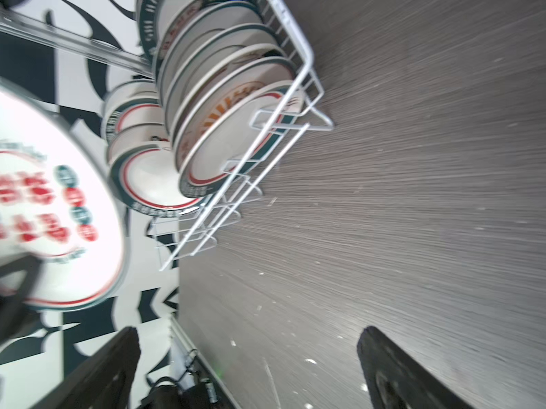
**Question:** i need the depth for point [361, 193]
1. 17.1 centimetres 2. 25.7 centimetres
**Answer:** 2. 25.7 centimetres

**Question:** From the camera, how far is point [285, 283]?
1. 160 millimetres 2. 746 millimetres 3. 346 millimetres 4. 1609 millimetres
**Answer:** 3. 346 millimetres

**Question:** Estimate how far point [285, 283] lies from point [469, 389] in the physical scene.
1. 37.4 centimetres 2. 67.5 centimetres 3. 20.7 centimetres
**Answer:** 3. 20.7 centimetres

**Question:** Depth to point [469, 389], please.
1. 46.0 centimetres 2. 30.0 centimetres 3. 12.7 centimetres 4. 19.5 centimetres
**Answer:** 4. 19.5 centimetres

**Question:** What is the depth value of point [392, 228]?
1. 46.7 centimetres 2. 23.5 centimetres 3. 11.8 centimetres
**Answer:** 2. 23.5 centimetres

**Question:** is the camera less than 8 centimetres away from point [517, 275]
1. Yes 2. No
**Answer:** 2. No

